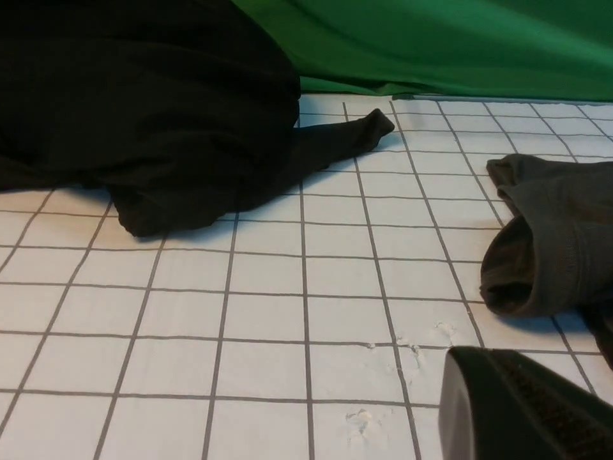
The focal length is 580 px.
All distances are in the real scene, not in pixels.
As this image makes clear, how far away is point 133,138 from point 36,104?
86 millimetres

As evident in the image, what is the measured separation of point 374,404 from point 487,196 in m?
0.233

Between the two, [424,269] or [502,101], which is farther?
[502,101]

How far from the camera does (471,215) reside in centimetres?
43.2

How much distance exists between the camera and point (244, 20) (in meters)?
0.480

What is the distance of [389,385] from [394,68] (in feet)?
1.380

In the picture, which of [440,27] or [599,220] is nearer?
[599,220]

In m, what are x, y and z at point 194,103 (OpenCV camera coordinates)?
(-0.079, -0.089, 0.402)

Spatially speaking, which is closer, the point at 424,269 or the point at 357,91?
the point at 424,269

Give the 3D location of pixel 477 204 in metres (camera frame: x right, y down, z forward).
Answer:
(0.129, -0.019, 0.446)

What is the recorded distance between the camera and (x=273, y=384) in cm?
28.7

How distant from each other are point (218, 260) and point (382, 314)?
109mm

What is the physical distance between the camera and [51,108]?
0.403m

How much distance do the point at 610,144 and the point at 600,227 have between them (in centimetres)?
25.4

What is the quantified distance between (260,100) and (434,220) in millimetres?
165

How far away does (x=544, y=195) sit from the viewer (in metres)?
0.382

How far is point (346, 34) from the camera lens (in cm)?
61.1

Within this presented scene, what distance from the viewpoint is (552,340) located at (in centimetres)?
32.8

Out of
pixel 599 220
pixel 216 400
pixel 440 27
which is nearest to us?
pixel 216 400

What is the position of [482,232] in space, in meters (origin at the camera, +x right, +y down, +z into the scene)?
(0.123, 0.002, 0.415)

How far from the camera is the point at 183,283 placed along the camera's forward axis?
34.5 cm

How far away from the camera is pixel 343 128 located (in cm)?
51.4

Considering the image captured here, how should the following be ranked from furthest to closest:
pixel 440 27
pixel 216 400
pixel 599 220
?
pixel 440 27
pixel 599 220
pixel 216 400
